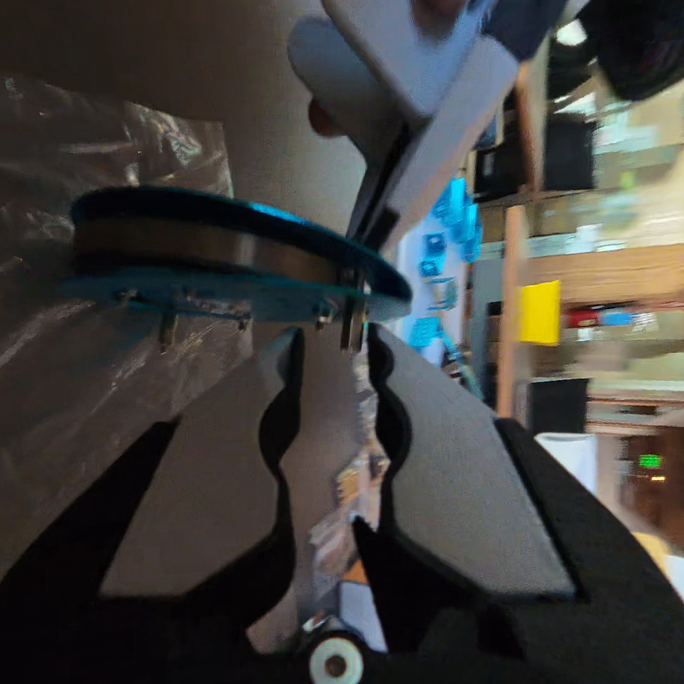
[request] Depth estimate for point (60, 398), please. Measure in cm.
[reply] Around 16.7 cm
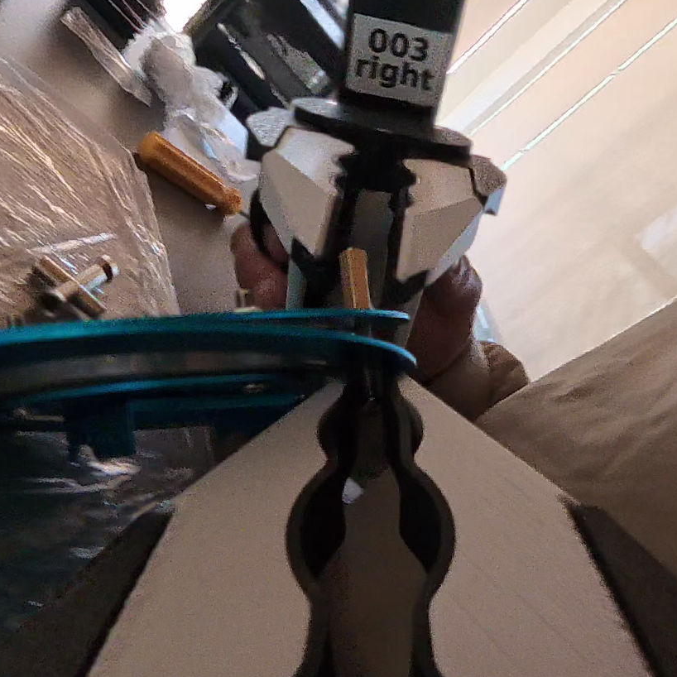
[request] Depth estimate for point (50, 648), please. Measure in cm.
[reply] Around 7.2 cm
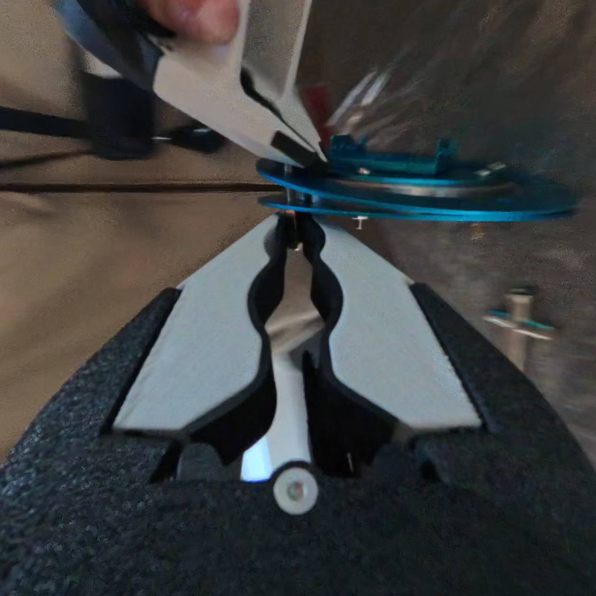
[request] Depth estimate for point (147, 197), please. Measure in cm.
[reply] Around 29.6 cm
